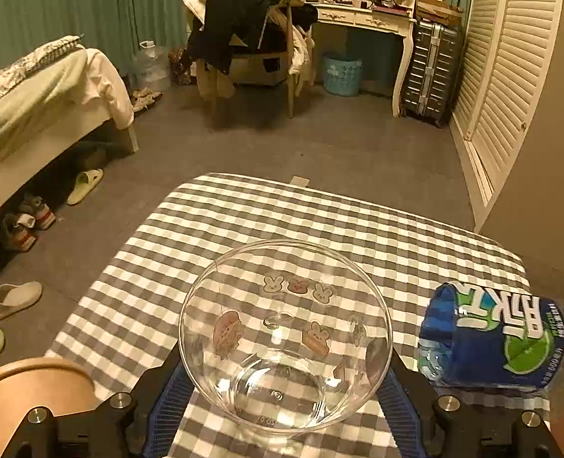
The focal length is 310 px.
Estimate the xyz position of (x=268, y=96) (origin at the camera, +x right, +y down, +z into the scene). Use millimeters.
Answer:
(-97, -922, 1984)

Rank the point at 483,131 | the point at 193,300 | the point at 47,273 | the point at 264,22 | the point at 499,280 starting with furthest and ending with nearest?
the point at 483,131 > the point at 264,22 > the point at 47,273 > the point at 499,280 > the point at 193,300

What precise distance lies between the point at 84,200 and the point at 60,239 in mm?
242

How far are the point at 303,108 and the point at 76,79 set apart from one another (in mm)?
1324

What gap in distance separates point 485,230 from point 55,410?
48.81 inches

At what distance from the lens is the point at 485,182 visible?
3.563ft

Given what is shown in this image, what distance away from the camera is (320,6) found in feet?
5.122

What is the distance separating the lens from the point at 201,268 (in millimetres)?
237

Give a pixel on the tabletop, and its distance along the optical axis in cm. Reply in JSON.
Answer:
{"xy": [265, 221], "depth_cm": 27.9}

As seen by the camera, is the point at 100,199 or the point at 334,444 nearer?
the point at 334,444

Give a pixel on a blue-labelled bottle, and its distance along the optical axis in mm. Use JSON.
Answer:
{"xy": [491, 339], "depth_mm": 128}

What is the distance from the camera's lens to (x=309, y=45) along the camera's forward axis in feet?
4.984

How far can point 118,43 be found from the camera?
2456mm

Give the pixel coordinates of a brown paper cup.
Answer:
(32, 395)

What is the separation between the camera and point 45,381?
9.6 cm

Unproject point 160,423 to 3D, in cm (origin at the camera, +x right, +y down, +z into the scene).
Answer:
(-3.3, 5.1, 6.5)

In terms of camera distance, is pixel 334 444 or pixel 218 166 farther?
pixel 218 166

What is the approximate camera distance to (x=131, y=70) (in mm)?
2047

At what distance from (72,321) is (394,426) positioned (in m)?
0.232

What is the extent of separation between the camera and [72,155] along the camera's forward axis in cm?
132.0
